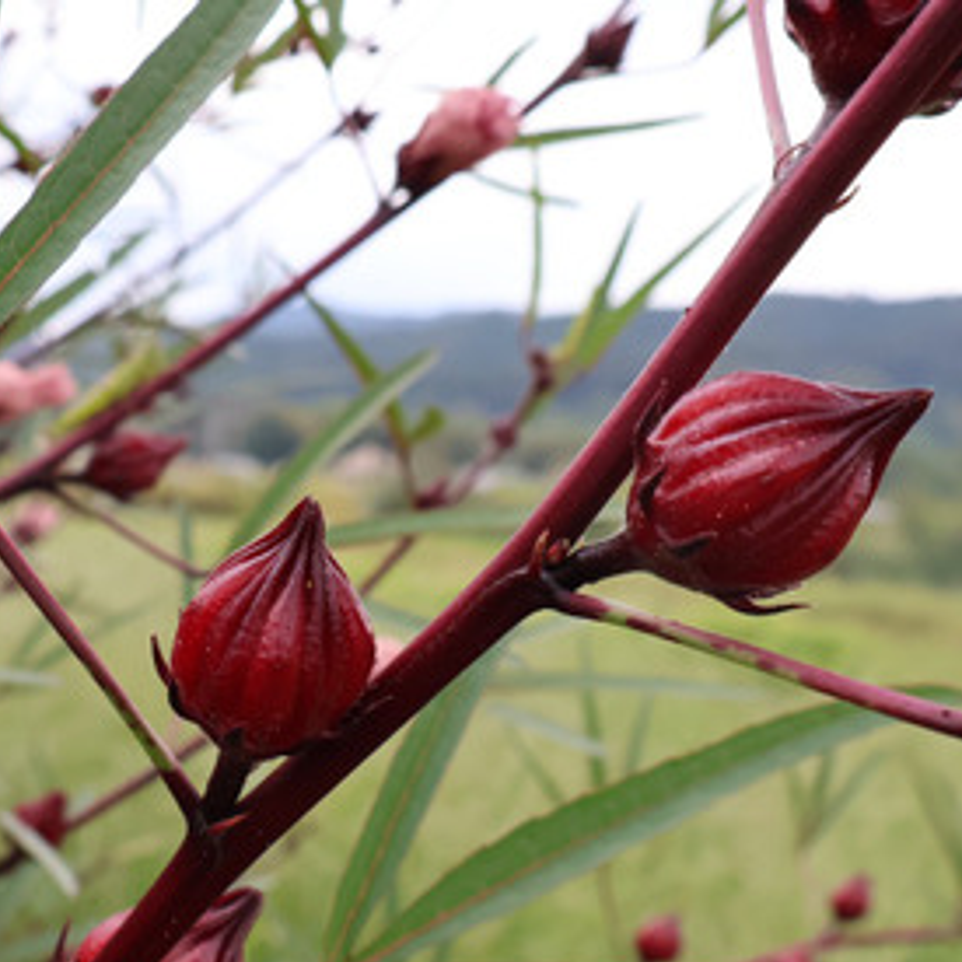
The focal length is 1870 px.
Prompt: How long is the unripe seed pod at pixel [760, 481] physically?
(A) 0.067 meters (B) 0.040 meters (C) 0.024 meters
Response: (B) 0.040 meters

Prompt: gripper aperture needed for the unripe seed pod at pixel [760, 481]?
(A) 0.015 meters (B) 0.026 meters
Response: (B) 0.026 meters

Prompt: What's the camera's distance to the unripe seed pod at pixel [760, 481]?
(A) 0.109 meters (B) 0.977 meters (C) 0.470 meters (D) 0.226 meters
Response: (D) 0.226 meters

